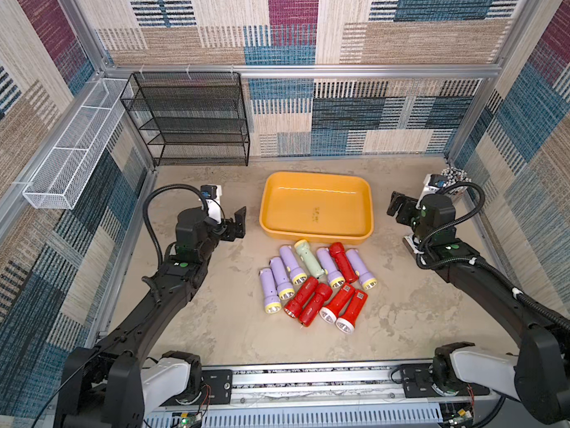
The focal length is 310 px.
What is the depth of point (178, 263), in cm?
62.9
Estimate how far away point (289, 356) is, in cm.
79.6
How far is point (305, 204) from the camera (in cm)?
106.5
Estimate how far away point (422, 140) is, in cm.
121.8
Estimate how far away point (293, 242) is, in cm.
96.1
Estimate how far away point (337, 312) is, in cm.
83.9
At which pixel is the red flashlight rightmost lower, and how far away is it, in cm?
(345, 322), 79.8 cm
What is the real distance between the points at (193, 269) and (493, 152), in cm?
97.8
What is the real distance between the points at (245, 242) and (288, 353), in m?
0.349
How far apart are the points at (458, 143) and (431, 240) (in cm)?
69.5
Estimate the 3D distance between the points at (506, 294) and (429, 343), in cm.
38.6
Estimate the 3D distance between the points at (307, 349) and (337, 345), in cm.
7.7
